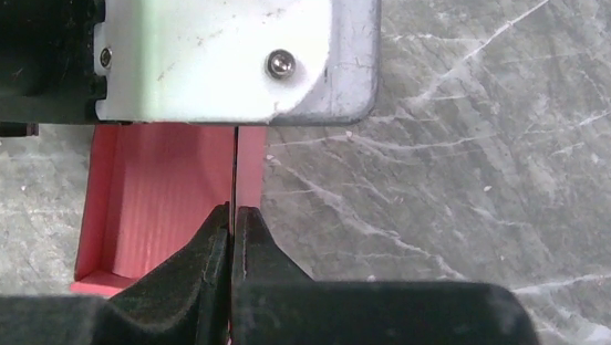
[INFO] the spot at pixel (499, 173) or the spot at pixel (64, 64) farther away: spot at pixel (499, 173)
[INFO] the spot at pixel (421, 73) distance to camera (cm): 26
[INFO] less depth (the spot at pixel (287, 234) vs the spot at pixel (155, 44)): spot at pixel (155, 44)
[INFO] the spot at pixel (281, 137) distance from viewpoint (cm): 25
